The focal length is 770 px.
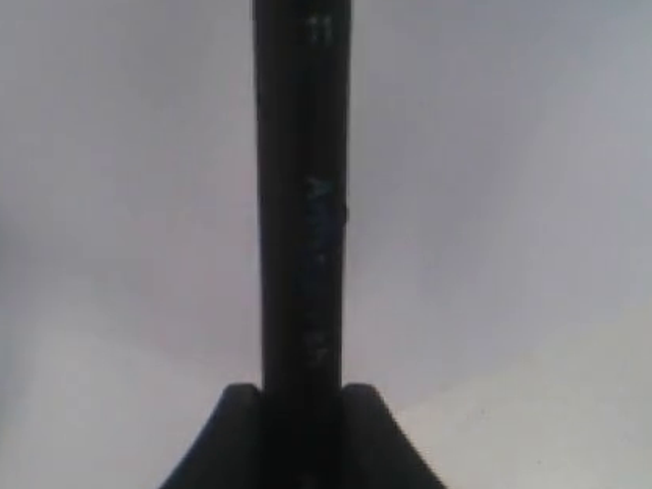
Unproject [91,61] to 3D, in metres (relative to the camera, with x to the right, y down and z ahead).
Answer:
(-0.033, -0.026, 0.108)

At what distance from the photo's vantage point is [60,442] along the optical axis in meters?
0.127

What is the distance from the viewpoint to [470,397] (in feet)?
0.475

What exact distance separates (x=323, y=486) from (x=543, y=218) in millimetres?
61

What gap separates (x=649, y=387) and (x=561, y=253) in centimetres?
3.7

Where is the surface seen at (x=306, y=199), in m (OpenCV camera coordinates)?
(-0.002, -0.005, 0.089)

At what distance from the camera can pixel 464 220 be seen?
132 millimetres

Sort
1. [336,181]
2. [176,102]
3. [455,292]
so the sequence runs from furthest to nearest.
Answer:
1. [455,292]
2. [176,102]
3. [336,181]

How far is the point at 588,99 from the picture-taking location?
5.09 inches

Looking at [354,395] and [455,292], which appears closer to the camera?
[354,395]

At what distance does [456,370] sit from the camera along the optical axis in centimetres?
14.2

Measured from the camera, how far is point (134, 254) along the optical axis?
4.70 inches

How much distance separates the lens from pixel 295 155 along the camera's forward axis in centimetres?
8.7

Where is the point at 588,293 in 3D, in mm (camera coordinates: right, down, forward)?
(47, 9, 143)

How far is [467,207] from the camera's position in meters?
0.131

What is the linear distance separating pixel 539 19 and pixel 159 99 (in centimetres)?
6.0

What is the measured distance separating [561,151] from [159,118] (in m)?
0.067

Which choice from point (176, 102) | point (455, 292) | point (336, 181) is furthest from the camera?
point (455, 292)

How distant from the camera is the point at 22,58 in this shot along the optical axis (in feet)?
0.347

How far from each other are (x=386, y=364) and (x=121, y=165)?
0.190ft

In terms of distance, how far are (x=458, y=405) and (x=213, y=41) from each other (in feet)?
0.260

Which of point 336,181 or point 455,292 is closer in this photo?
point 336,181

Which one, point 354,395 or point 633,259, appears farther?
point 633,259
